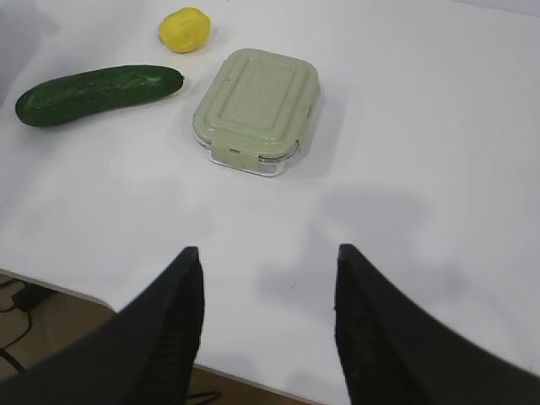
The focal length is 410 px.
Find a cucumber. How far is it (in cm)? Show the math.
Position in the image: (97, 93)
Endpoints: (93, 71), (103, 111)
Size in pixels = sqrt((103 - 93)**2 + (111 - 71)**2) = 41 px
Physical size ~ 4.1 cm
Depth = focal length * physical size / size in pixels = 410 * 4.1 / 41 = 41.0 cm
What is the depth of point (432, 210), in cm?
40.3
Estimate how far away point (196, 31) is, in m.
0.503
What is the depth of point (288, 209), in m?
0.398
